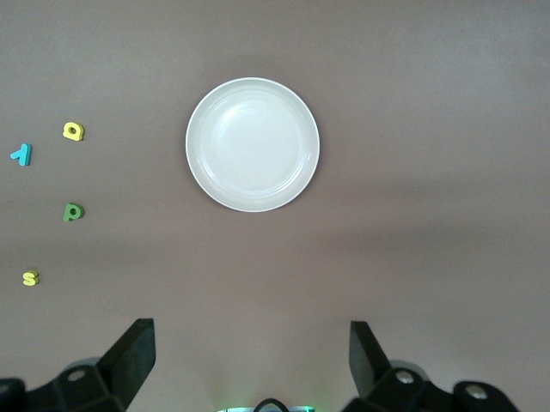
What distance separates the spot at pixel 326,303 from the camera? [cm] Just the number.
59.0

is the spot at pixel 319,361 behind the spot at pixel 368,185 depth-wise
yes

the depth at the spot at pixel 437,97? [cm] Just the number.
50.1

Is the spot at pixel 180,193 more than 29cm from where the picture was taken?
yes

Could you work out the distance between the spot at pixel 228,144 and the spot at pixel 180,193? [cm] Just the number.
11.2

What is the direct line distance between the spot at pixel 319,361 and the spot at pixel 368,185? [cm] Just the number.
34.4

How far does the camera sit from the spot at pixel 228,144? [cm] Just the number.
51.0

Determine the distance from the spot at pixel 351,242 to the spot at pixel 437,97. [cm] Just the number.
26.2

